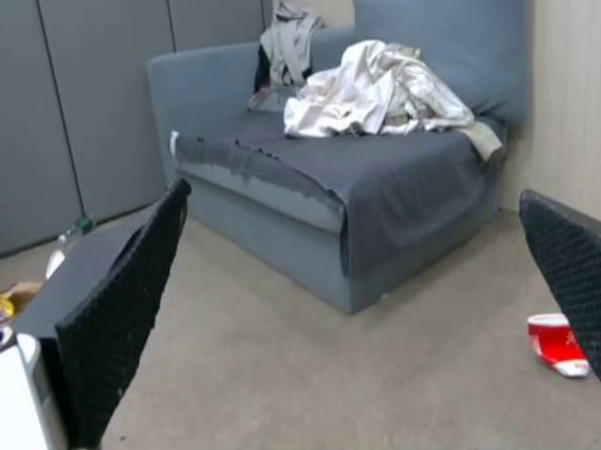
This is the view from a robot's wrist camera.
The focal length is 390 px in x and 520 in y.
Operator: Give me the depth of the crushed red-and-white cup located at (556, 344). Use metres. Digits only.
Robot: 0.703
Operator: Please determine whether the spot at (322, 80) is closer to the camera than the spot at (182, 330). Write 1 for yes and 0 for no.
Robot: 0
Operator: which is deeper the spot at (518, 310) or the spot at (530, 3)
Robot: spot at (530, 3)
Operator: Could you figure out which of the spot at (294, 132) and the spot at (512, 279) is farther away?
Robot: spot at (294, 132)
